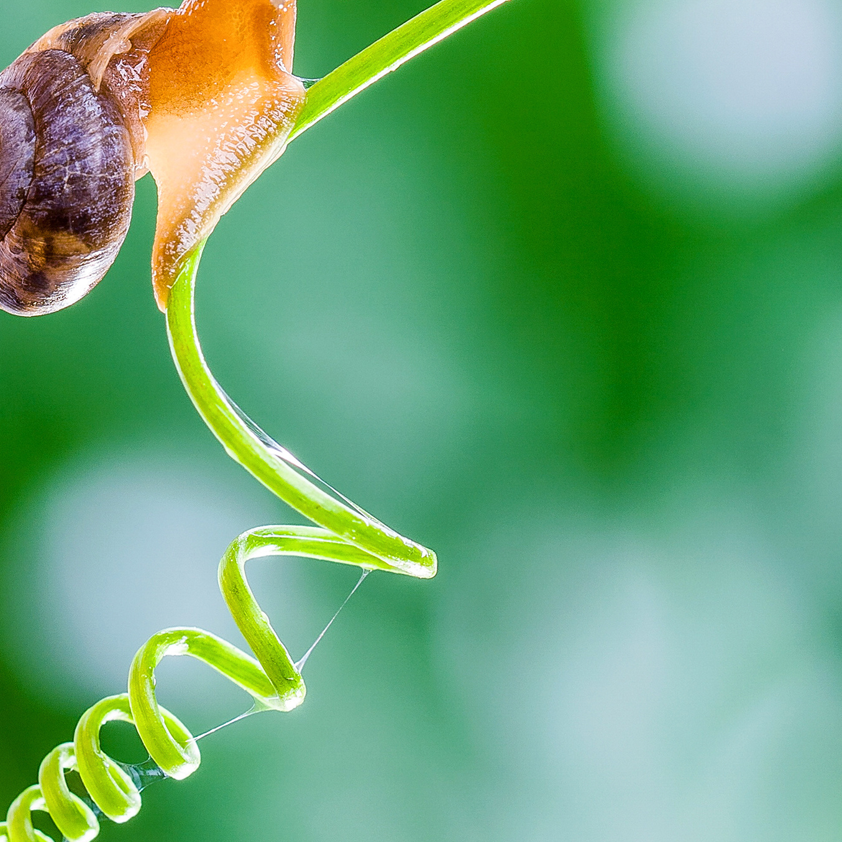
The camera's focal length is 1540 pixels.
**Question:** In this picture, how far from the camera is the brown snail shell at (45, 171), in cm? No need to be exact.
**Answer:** 6 cm.

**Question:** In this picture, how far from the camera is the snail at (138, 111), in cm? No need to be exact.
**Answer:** 7 cm.

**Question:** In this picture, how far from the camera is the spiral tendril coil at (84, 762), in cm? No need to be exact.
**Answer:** 6 cm.

